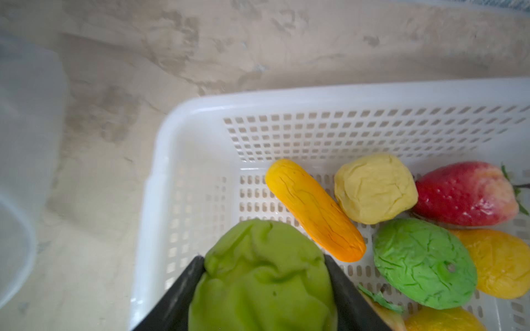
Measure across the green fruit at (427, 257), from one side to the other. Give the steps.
True size ≈ 6.1 cm
Edge pixels: (404, 294), (446, 230)
Size in the image = √((446 − 404)² + (294 − 230)²) = 77 px
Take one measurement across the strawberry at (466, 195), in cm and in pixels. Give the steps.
True size ≈ 5.5 cm
Edge pixels: (466, 162), (466, 225)
Size in the image = 225 − 162 = 63 px
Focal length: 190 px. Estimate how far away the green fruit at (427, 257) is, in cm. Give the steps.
Distance from the camera = focal length × true size ÷ size in the image = 190 × 6.1 ÷ 77 = 15.1 cm
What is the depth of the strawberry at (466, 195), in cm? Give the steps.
Distance from the camera = focal length × true size ÷ size in the image = 190 × 5.5 ÷ 63 = 16.6 cm
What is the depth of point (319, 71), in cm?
26.2
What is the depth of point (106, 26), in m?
0.321
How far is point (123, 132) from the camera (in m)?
0.277
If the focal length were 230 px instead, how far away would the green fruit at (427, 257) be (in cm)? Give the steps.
Distance from the camera = focal length × true size ÷ size in the image = 230 × 6.1 ÷ 77 = 18.2 cm
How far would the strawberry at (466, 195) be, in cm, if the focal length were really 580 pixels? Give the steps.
Distance from the camera = focal length × true size ÷ size in the image = 580 × 5.5 ÷ 63 = 50.6 cm
